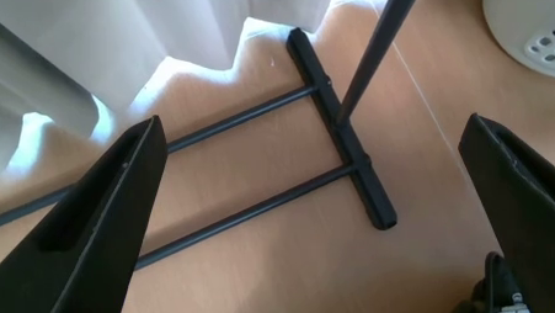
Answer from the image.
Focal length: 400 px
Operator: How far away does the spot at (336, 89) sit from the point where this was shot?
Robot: 0.777 metres
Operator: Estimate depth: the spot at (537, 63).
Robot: 0.747 metres
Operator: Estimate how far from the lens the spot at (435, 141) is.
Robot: 0.753 metres
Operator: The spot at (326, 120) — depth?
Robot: 0.748 metres
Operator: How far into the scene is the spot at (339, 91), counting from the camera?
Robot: 0.775 metres
